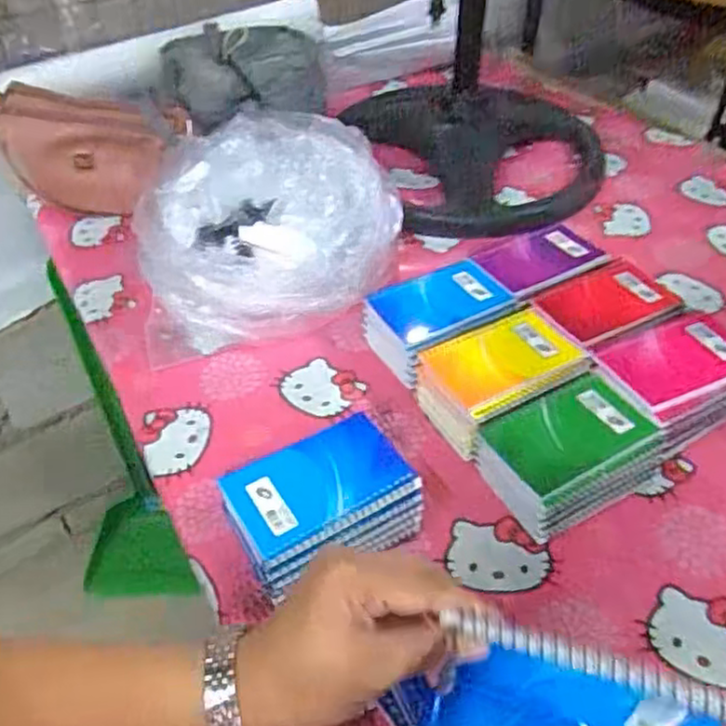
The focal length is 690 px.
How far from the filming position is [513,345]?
25.14 inches

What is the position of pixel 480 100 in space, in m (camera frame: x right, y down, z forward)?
(0.169, -0.377, 0.992)

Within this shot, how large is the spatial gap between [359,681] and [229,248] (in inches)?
19.63

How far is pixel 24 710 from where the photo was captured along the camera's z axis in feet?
1.001

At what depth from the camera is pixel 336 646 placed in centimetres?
31.7

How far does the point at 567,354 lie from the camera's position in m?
0.631

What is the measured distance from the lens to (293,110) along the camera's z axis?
31.21 inches

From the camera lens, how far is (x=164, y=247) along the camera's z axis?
2.329 ft

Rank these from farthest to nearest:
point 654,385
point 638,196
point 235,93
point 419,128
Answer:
point 419,128 → point 638,196 → point 235,93 → point 654,385

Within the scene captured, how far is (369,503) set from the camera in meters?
0.507

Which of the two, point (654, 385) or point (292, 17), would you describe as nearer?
point (654, 385)

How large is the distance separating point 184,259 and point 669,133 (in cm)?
75.4

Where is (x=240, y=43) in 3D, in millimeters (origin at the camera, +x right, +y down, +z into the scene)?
(-156, -407, 882)

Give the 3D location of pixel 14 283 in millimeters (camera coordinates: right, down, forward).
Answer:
(-508, -116, 1009)

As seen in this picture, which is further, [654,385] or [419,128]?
[419,128]

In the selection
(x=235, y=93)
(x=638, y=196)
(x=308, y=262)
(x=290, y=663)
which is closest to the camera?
(x=290, y=663)

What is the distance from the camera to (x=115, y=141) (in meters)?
0.810

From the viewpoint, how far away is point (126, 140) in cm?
80.6

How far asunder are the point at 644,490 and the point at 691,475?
0.047 m

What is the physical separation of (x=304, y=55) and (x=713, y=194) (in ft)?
1.844

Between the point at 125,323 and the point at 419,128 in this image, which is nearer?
the point at 125,323

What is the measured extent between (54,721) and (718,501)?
515 millimetres

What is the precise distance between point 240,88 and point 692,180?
1.972ft
